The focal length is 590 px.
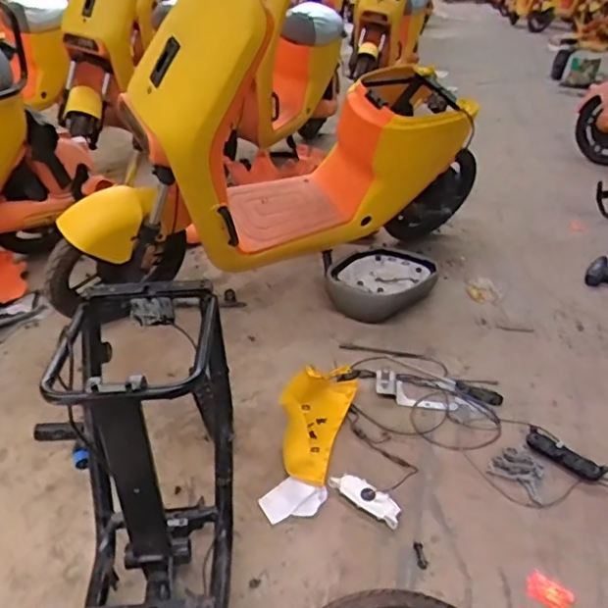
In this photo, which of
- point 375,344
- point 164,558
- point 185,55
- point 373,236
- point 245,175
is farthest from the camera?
point 245,175

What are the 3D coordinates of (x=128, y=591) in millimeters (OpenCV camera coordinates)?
(-288, 473, 962)

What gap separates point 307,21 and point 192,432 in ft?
7.04

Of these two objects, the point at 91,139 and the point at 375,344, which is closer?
the point at 375,344

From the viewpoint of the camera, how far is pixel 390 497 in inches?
43.52

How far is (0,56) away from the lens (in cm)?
147.7

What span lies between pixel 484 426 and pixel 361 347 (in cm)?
38.9

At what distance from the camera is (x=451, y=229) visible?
7.976ft

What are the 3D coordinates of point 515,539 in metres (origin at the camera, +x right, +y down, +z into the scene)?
(0.393, 0.439, 1.089)

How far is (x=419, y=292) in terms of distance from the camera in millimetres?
1632

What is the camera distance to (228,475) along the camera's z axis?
949mm

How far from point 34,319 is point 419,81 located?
1.30 m

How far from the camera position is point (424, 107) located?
1769 millimetres

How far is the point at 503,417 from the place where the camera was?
4.460 feet

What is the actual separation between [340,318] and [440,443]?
1.743 feet

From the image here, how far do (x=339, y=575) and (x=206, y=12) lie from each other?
103.8 cm

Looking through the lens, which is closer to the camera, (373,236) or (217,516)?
(217,516)

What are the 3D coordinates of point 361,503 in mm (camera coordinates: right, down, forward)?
(108, 376, 1102)

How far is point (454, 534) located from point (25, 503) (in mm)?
793

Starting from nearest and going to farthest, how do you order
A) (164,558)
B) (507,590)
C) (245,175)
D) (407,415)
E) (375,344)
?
1. (164,558)
2. (507,590)
3. (407,415)
4. (375,344)
5. (245,175)

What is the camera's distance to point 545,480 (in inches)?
46.67

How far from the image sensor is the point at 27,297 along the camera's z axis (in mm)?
1699

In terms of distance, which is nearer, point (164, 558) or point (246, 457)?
point (164, 558)
